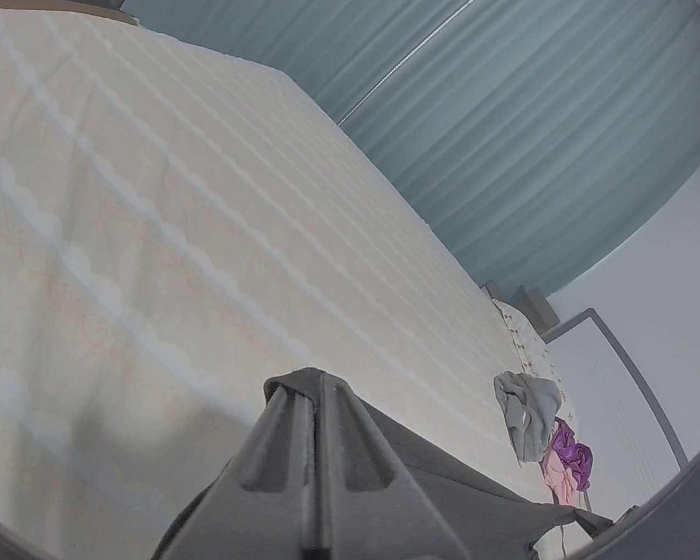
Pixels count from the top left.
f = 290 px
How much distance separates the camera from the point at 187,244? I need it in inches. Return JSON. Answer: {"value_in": 8.0}
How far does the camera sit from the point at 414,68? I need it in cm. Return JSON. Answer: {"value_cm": 113.9}
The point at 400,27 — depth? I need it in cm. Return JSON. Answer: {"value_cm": 103.2}
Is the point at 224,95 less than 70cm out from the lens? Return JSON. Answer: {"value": true}
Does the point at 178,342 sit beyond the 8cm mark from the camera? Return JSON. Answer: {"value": true}
